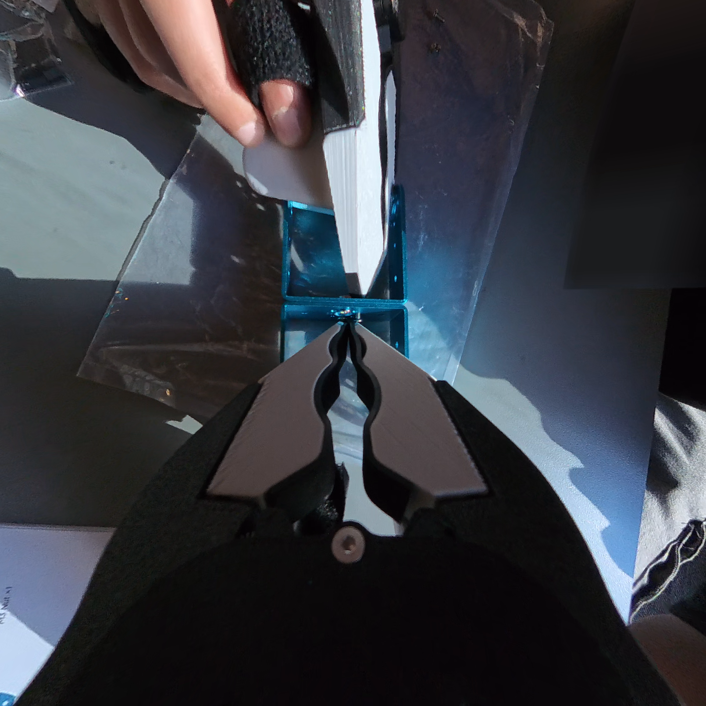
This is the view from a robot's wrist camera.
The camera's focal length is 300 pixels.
The small screw at <346, 314> or the spot at <562, 174>, which one's closer?
=> That would be the small screw at <346, 314>.
The spot at <461, 658> or the spot at <234, 389>, which one's closer?
=> That would be the spot at <461, 658>.
Camera distance of the spot at <452, 340>, in inches?
=> It's 6.3 in away.
Please tell me the depth of the spot at <555, 480> as seen from the camera. In inches, please.
=> Close to 6.1 in.
